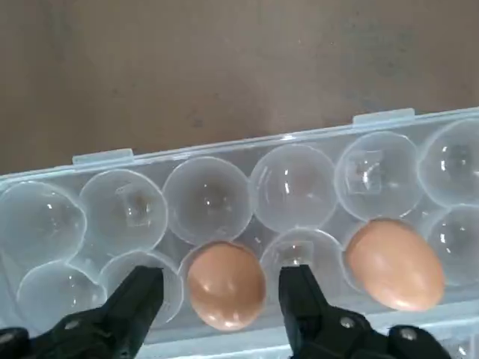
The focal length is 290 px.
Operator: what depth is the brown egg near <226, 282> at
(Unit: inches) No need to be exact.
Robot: ~6 inches
